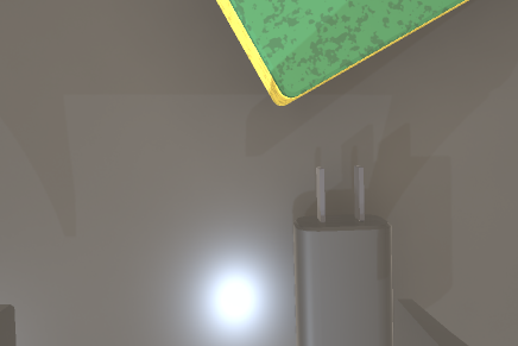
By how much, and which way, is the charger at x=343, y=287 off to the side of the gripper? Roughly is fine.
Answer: right 40 mm
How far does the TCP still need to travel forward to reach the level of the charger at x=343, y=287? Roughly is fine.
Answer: roughly 22 mm
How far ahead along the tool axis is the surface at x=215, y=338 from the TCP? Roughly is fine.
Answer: roughly 41 mm
